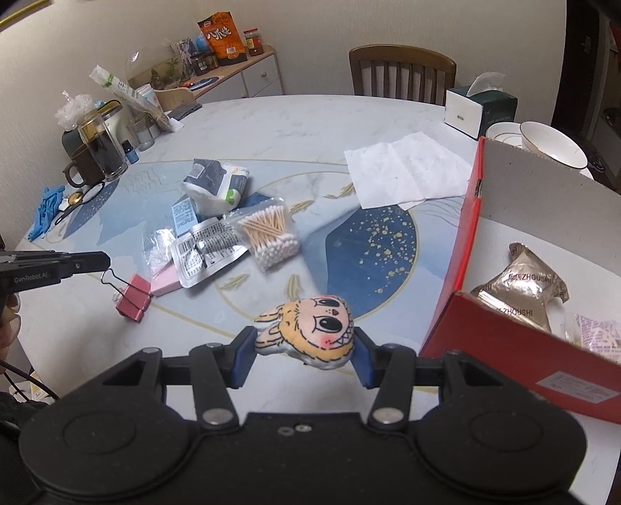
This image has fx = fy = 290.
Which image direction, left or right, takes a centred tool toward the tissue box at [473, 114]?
Right
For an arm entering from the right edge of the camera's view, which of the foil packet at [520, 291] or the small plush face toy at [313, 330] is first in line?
The foil packet
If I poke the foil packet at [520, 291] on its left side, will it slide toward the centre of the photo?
No
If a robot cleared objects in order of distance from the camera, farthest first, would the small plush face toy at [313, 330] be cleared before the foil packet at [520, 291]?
No
